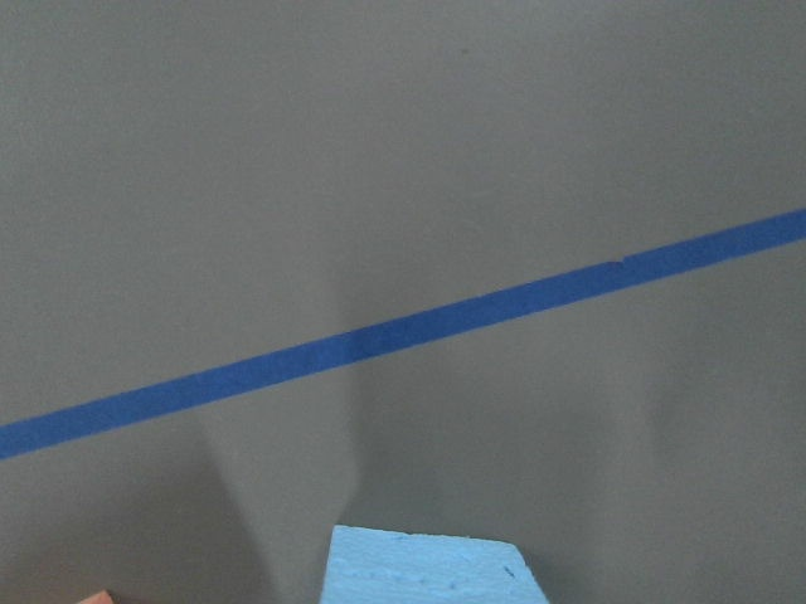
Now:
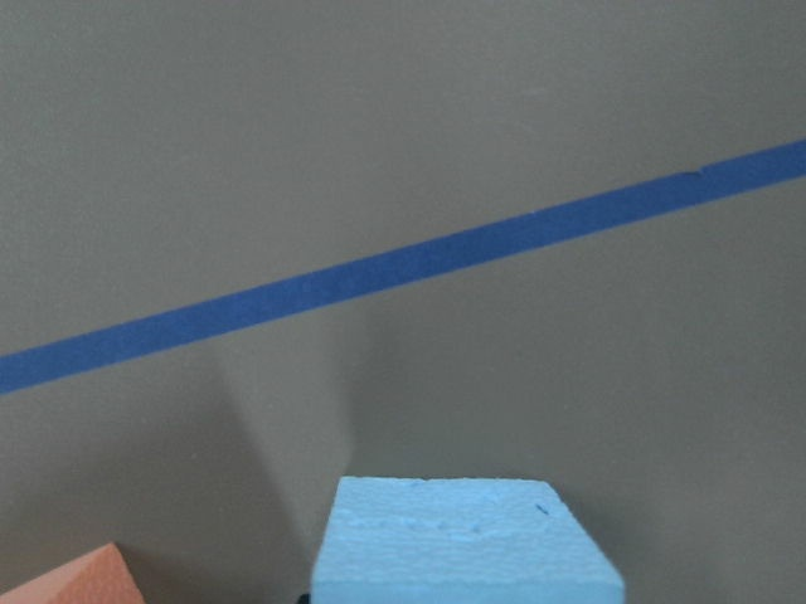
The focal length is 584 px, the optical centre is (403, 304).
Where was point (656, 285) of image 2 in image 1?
[586, 358]
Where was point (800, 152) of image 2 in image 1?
[707, 245]
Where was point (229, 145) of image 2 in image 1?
[214, 237]
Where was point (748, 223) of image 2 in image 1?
[664, 305]
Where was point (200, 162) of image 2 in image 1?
[188, 253]
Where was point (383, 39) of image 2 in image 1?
[350, 147]
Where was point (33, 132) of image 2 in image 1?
[37, 225]
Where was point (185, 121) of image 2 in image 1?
[175, 216]
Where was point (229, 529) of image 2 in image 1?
[211, 576]
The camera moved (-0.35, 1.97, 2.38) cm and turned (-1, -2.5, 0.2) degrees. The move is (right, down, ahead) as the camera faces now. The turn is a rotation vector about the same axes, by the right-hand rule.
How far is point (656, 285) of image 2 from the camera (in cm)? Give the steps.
Match in image 1: (586, 358)
Lens distortion: small
Corrected for the turn = (586, 358) rotated by (1, 2.5, -0.2) degrees = (614, 348)
Parallax in y = 348 - 285 = 63 px
Pixels from centre = 348 - 304 = 44 px
Depth = (focal length * move down - pixels from centre * move ahead) / parallax = (584 * 1.97 - 44 * 2.38) / 63 = (1150.48 - 104.72) / 63 = 1045.76 / 63 = 16.6 cm
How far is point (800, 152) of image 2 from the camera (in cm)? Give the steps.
Match in image 1: (707, 245)
Lens distortion: small
Corrected for the turn = (707, 245) rotated by (1, 2.5, -0.2) degrees = (741, 232)
Parallax in y = 232 - 152 = 80 px
Pixels from centre = 232 - 304 = -72 px
Depth = (focal length * move down - pixels from centre * move ahead) / parallax = (584 * 1.97 - (-72) * 2.38) / 80 = (1150.48 - (-171.36)) / 80 = 1321.84 / 80 = 16.5 cm
